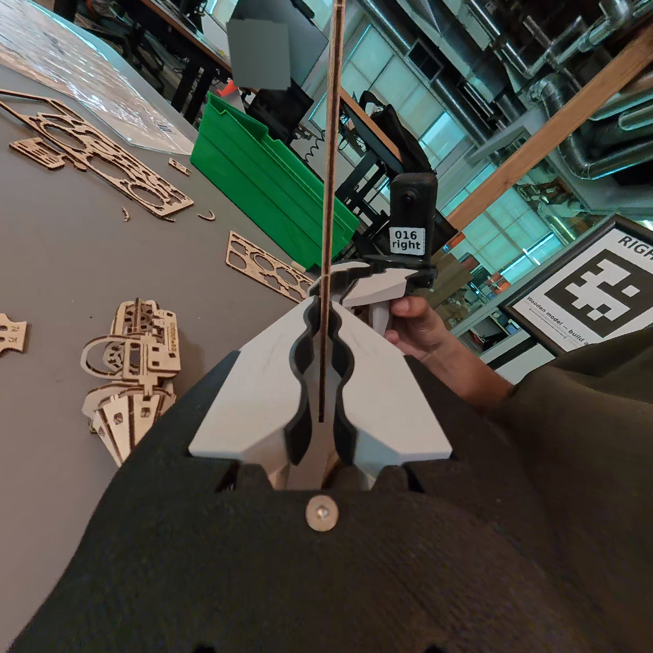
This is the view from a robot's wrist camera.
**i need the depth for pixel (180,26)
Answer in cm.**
168.1 centimetres

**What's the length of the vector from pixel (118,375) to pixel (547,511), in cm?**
28.2 centimetres

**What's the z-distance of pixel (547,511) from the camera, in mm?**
181 millimetres

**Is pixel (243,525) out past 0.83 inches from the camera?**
yes

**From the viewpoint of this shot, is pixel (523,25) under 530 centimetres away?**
yes

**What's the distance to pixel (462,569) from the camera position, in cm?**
4.4 centimetres

